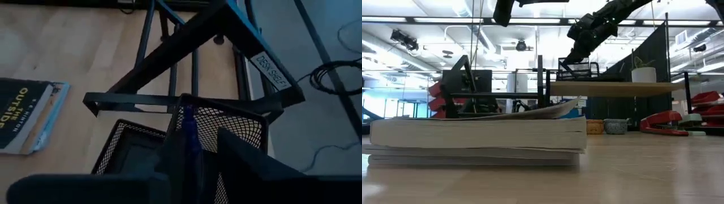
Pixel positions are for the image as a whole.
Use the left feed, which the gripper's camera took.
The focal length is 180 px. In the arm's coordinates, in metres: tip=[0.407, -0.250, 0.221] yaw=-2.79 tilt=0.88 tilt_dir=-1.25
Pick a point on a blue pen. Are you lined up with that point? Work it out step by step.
Blue pen: at (190, 127)
Going straight down, the gripper lands at: (184, 181)
Offset right in the image ≈ -0.006 m, after correcting for the viewing angle (in raw pixels, the point is right of the landing spot)
Offset up in the image ≈ 0.001 m
Image right, in the arm's axes = (cos(yaw), sin(yaw)) = (cos(-2.79), sin(-2.79)) = (-0.939, -0.344)
Image up, in the arm's axes = (-sin(yaw), cos(yaw)) = (0.344, -0.939)
Move = offset right × image right + offset up × image up = -0.006 × (-0.939, -0.344) + 0.001 × (0.344, -0.939) = (0.006, 0.001) m
Target = tip + move = (0.407, -0.250) + (0.006, 0.001) = (0.413, -0.249) m
Length of the move = √(0.006² + 0.001²) = 0.006 m
Lined up (within 0.02 m)? 0.006 < 0.02, so yes
